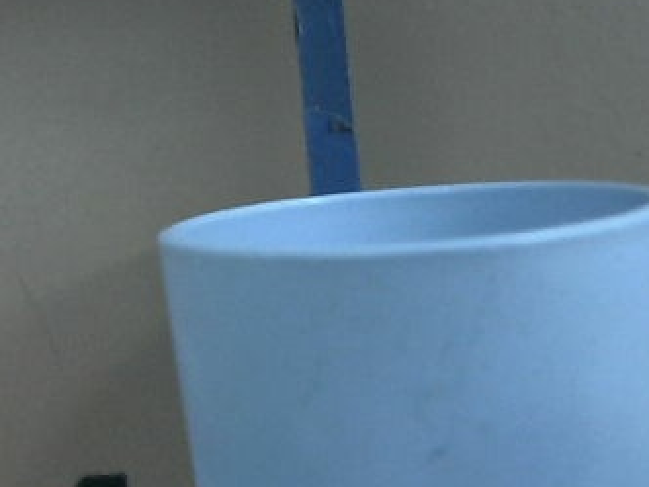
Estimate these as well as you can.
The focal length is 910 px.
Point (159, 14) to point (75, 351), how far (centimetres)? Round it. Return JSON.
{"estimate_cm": 7}
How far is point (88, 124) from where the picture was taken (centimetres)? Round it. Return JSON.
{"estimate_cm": 18}
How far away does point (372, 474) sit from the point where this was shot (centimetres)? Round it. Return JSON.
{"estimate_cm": 11}
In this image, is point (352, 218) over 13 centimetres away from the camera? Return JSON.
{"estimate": true}
